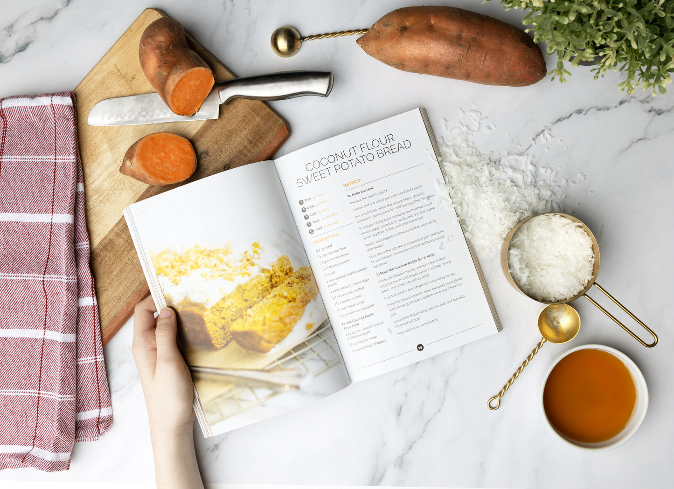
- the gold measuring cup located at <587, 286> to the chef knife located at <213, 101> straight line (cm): 39.1
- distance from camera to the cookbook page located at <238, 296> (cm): 46.9
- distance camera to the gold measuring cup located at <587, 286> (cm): 44.5
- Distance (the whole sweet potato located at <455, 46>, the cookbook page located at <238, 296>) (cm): 31.1
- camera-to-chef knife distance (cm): 48.0
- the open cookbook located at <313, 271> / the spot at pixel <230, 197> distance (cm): 10.9
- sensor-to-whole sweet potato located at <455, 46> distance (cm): 45.8
